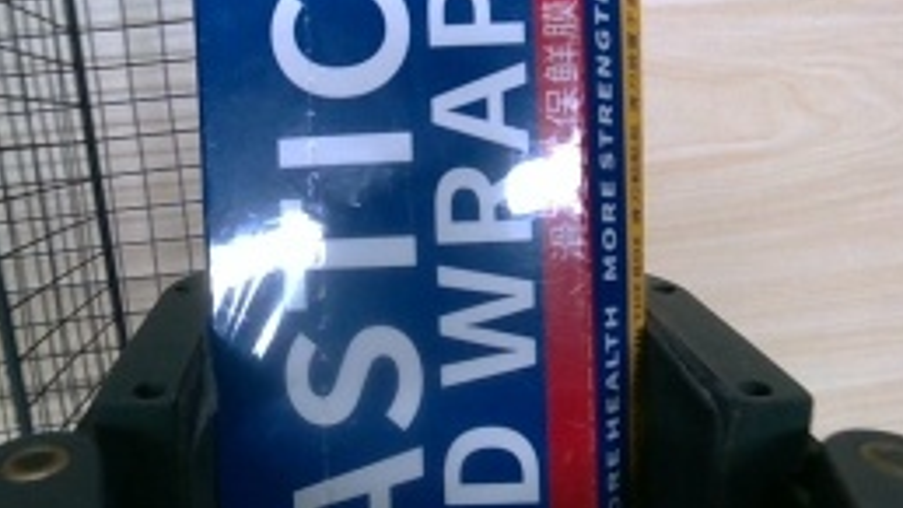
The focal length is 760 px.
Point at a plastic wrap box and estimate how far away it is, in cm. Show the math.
Pixel: (428, 292)
Opposite edges: (211, 285), (623, 267)
Size in the image = √((623 − 211)² + (285 − 267)²) = 412 px
Actual size ≈ 4.6 cm
Distance = focal length × actual size ÷ size in the image = 760 × 4.6 ÷ 412 = 8.5 cm
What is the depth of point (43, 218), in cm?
31.1
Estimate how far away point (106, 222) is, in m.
0.314
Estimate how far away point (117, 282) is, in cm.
31.9
